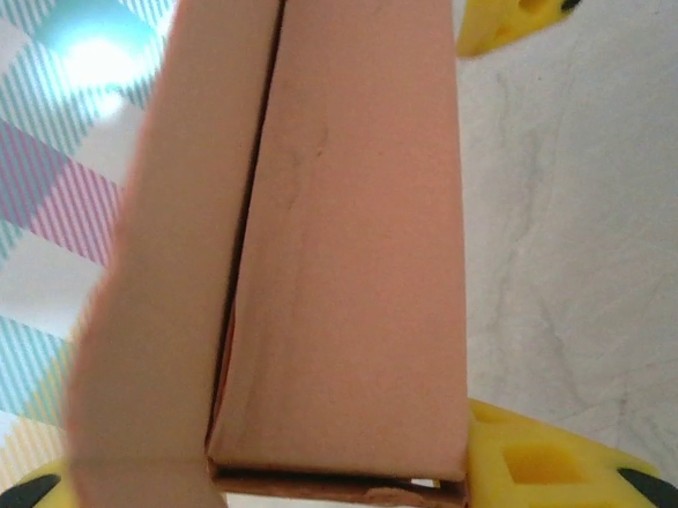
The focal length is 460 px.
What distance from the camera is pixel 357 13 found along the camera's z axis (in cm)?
9.7

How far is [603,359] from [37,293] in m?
0.508

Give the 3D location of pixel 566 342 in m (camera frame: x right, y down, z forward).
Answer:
(0.115, 0.045, 0.230)

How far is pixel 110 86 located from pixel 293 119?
49.4 cm

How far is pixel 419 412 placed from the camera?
0.216ft

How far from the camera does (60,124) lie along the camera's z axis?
467 millimetres

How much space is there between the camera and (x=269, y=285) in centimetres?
7.3

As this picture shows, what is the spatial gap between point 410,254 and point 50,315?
514 millimetres

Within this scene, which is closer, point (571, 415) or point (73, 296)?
point (571, 415)

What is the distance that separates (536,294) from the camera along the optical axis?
0.846ft

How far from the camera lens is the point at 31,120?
45.4cm

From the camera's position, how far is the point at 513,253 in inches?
11.22

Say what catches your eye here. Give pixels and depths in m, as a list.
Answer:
- paper box [350, 240]: 0.076 m

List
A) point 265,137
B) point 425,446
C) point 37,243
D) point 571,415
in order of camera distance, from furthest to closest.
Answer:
point 37,243
point 571,415
point 265,137
point 425,446

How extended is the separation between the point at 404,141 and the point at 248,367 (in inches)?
1.90

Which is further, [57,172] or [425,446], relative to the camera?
[57,172]

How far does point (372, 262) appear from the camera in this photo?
7.5 centimetres

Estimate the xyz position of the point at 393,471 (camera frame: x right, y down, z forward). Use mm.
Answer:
(8, 30, 63)
